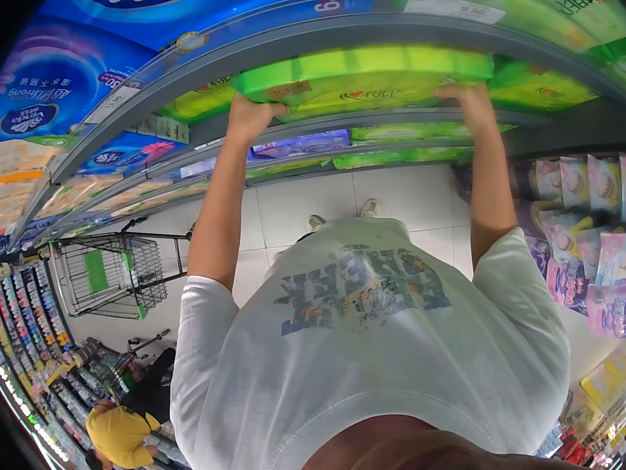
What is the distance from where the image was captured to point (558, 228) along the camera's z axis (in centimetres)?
38.3

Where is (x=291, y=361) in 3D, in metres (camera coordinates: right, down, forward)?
(-0.021, 0.115, 0.197)

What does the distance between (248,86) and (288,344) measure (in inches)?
11.18

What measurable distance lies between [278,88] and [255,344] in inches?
11.23

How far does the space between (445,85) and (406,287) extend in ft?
0.949

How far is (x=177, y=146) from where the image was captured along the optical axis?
52.5 cm

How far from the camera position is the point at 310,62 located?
22.2 cm

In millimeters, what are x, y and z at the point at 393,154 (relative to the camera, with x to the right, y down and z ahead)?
(363, -373, 1021)

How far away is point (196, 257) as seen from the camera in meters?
0.306

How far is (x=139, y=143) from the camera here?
0.415m

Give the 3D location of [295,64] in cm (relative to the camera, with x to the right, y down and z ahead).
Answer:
(-2.4, -19.4, 22.4)

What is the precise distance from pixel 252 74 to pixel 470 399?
0.387 meters

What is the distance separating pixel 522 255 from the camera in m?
0.230

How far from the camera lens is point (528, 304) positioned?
0.166 m

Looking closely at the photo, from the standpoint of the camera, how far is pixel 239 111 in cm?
29.4

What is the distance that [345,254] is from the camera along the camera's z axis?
0.324m
